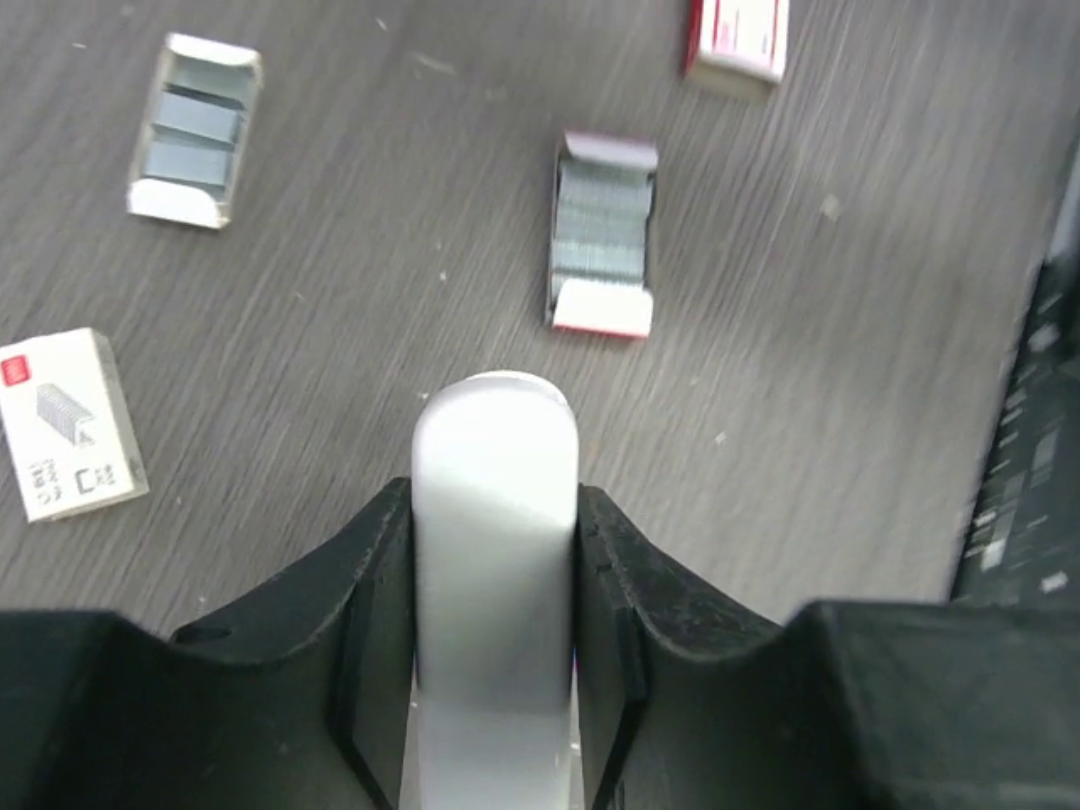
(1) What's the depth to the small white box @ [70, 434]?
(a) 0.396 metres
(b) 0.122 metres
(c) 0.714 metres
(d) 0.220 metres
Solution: (d)
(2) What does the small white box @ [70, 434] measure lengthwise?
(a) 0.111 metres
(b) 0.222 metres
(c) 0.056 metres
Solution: (c)
